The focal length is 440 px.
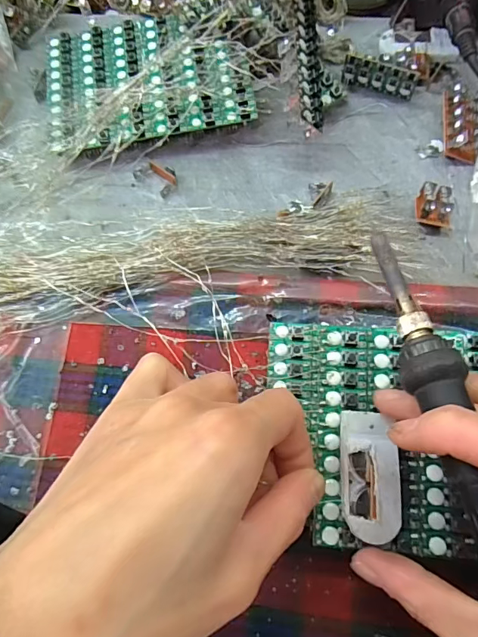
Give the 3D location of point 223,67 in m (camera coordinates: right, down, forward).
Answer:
(-0.010, -0.158, 0.280)

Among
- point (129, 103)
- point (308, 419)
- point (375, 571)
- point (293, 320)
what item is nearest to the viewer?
point (375, 571)

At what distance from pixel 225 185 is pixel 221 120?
0.039 metres

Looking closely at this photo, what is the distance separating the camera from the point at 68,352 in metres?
0.245

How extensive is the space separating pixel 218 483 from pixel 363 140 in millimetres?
240

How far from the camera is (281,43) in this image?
0.859 ft

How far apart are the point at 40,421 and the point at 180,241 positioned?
0.397ft

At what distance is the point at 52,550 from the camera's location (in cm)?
11.2

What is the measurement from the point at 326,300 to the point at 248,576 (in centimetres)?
15.1

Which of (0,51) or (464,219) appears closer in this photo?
(464,219)

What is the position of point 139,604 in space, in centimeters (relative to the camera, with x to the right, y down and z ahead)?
(-2.4, 6.9, 10.7)

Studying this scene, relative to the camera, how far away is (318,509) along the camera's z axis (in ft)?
0.624

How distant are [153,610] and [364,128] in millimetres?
279

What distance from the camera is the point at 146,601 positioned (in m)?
0.108

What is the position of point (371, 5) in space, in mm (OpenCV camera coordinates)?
(94, -222, 315)

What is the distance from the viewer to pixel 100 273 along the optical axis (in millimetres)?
249

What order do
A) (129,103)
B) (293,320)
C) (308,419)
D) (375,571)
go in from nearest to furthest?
(375,571) → (308,419) → (293,320) → (129,103)

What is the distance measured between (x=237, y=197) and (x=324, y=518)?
0.605 ft

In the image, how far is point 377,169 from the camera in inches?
10.82

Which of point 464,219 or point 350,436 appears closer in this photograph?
point 350,436

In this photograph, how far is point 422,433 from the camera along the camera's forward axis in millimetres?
145

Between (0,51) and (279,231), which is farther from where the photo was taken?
(0,51)

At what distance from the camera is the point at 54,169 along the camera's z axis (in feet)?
0.906
